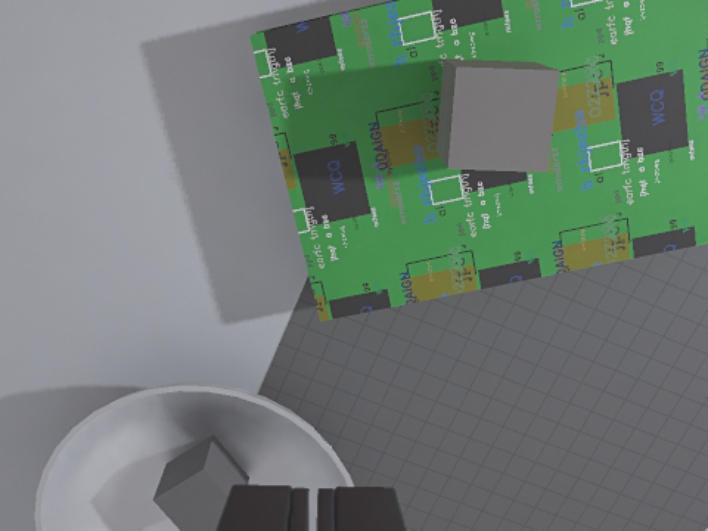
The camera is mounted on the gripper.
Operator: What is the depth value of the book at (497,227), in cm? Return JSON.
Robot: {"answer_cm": 37.0}
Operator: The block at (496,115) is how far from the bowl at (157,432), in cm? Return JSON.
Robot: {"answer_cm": 25.6}
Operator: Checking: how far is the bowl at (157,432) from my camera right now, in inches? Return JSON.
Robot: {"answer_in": 17.1}
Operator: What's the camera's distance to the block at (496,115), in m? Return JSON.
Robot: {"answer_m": 0.313}
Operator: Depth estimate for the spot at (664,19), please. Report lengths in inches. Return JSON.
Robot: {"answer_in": 13.4}
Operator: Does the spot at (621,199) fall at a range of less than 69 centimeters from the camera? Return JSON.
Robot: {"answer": true}
